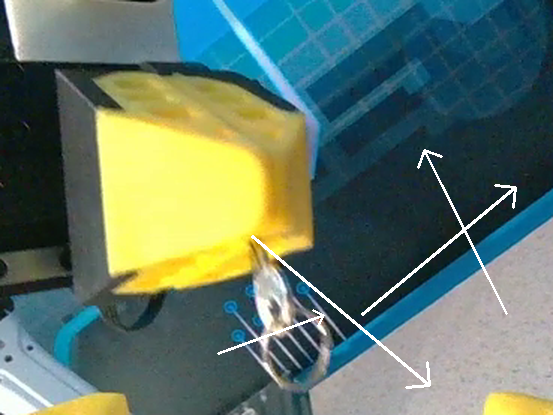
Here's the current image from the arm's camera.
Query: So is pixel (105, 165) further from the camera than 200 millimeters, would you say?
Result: no
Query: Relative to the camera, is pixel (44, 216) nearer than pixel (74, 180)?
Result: no
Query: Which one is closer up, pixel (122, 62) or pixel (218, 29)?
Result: pixel (122, 62)
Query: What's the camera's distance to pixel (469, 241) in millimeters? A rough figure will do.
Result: 778 millimeters
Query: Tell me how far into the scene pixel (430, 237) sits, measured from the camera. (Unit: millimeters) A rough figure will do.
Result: 775 millimeters
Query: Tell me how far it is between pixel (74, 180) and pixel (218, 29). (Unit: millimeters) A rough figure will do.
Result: 602 millimeters
